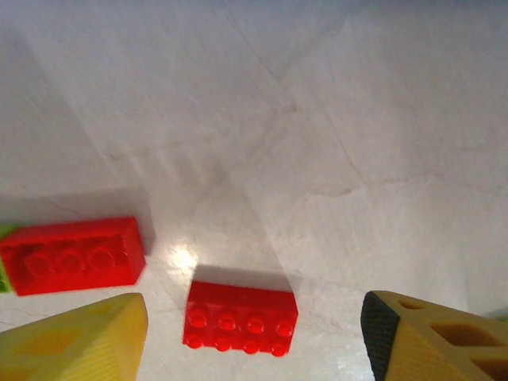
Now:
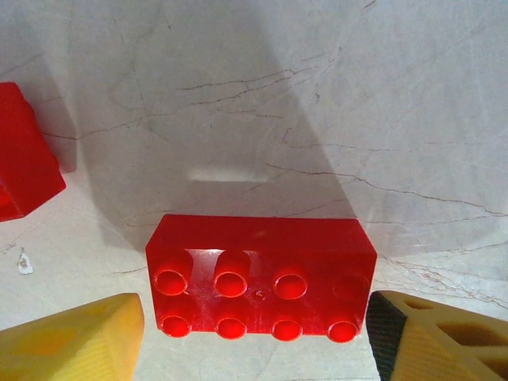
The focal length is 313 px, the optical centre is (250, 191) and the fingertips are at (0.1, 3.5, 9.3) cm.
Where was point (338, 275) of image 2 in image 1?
[281, 322]
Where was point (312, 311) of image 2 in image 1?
[265, 340]
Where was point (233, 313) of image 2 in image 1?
[225, 338]
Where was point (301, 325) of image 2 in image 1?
[258, 346]
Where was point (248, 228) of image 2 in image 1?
[237, 294]
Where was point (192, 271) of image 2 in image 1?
[208, 315]
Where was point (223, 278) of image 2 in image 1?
[224, 320]
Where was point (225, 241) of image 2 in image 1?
[226, 301]
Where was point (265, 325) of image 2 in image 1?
[240, 345]
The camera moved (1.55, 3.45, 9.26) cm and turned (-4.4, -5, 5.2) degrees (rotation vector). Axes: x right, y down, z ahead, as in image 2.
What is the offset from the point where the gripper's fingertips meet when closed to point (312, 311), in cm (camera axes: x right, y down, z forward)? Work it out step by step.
In image 1: (265, 340)
Lens distortion: small
Without the rotation = (265, 340) rotated by (4.4, 5, -5.2) degrees = (304, 310)
Shift in x = 304 - 312 = -8 px, too small to triangulate
Depth by eye ≈ 9.1 cm
Right of the camera = (x - centre x) · depth / focal length = (312 - 250) · 9.1 / 313 = 1.8 cm
Down from the camera = (y - centre y) · depth / focal length = (311 - 191) · 9.1 / 313 = 3.5 cm
From the fingertips = (right, down, depth) - fingertips = (1.8, 3.5, 9.1) - (0.1, 3.5, 9.3) = (1.7, 0.0, -0.2) cm
If I closed now, would that point be between the fingertips? yes
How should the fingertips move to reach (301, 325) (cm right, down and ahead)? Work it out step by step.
In image 1: (258, 346)
Lens distortion: small, but the shift is too small to rely on once the turn is undone
Depth by eye ≈ 9.2 cm
Right of the camera = (x - centre x) · depth / focal length = (301 - 250) · 9.2 / 313 = 1.5 cm
Down from the camera = (y - centre y) · depth / focal length = (325 - 191) · 9.2 / 313 = 3.9 cm
From the fingertips = (right, down, depth) - fingertips = (1.5, 3.9, 9.2) - (0.1, 3.5, 9.3) = (1.4, 0.4, -0.1) cm
If I closed now, would that point be between the fingertips? yes
